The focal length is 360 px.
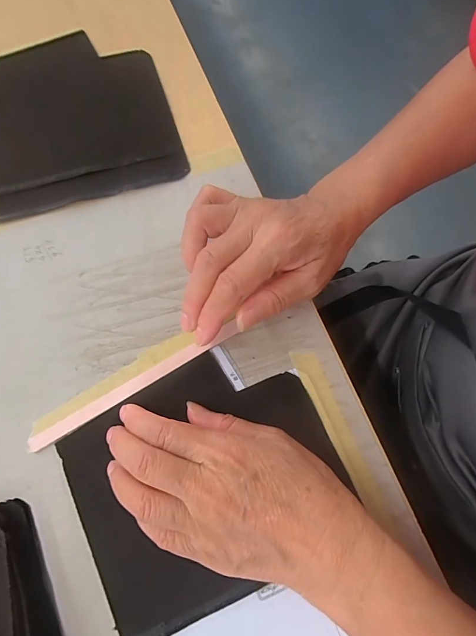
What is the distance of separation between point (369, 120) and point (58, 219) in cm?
149.7

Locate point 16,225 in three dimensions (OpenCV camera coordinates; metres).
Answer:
(-0.176, -0.073, 0.283)

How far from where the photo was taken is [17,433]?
0.24m

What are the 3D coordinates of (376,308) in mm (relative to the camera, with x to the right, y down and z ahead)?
(150, -9, 401)

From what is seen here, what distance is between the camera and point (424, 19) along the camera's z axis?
1.43 metres

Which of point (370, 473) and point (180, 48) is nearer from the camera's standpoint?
point (370, 473)

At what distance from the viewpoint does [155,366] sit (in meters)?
0.26

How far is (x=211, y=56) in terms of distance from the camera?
1.20 metres

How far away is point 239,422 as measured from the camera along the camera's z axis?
0.24 metres

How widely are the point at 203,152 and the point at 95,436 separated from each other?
0.803ft

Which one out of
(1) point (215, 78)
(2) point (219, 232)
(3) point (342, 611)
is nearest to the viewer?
(3) point (342, 611)

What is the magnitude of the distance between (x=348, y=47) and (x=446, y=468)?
1.64 m

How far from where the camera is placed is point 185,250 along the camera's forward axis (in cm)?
24.8

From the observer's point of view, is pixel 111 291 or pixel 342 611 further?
pixel 111 291

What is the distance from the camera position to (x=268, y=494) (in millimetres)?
196

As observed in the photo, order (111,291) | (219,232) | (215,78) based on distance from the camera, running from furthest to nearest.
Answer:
1. (215,78)
2. (111,291)
3. (219,232)

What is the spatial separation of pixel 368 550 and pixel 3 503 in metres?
0.22

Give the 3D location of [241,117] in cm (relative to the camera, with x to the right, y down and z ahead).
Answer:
(1.0, -62.7, 116.0)

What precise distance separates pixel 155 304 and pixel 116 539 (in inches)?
6.35

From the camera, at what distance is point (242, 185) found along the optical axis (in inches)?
12.33

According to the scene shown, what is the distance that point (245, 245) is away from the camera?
23.8 centimetres

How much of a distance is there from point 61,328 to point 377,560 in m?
0.25

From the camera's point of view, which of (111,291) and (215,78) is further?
(215,78)
